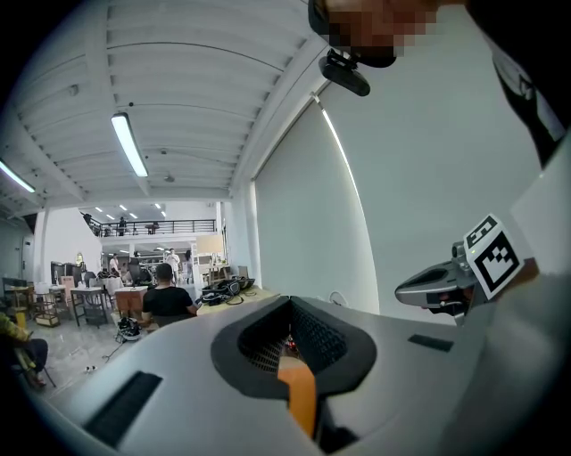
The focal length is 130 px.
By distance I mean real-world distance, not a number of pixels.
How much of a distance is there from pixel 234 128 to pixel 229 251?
2.958 metres

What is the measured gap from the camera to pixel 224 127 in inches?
58.23

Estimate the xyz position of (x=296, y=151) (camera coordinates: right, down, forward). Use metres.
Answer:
(0.100, -0.814, 1.310)

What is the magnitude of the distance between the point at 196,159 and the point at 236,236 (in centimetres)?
165.7

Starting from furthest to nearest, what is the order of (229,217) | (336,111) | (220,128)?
(229,217), (220,128), (336,111)

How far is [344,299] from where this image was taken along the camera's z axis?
0.949m

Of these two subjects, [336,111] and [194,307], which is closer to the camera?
[336,111]

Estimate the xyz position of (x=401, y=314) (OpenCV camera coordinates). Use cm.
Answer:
(68.5, 52.1, 58.3)

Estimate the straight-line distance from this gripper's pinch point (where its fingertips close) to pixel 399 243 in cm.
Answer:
79.6

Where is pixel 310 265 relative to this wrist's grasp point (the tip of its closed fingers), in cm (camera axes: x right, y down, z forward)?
(21.6, 29.9, 112.5)

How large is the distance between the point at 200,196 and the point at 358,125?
3169mm

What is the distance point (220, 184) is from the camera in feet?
9.354

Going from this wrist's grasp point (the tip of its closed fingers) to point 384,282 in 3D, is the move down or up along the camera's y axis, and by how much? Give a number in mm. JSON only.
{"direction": "down", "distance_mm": 278}

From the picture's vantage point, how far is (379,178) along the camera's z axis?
27.06 inches

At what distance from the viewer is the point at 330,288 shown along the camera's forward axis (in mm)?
1054

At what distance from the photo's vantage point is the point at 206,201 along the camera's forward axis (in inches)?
114.06

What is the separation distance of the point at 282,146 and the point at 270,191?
0.617m

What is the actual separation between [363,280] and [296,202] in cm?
93.6

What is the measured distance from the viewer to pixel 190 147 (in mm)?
1603

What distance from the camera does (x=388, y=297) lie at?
0.657 metres

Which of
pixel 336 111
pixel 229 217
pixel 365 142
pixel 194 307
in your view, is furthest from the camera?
pixel 229 217

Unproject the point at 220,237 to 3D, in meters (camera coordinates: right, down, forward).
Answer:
(-1.988, 0.262, 3.807)

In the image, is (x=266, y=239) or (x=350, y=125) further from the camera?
(x=266, y=239)

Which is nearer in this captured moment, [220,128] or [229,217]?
[220,128]

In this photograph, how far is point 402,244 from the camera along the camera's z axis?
60.2cm

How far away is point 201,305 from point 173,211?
3726 millimetres

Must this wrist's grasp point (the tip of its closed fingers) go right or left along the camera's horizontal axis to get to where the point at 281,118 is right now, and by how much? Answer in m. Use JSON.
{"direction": "left", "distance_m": 0.072}
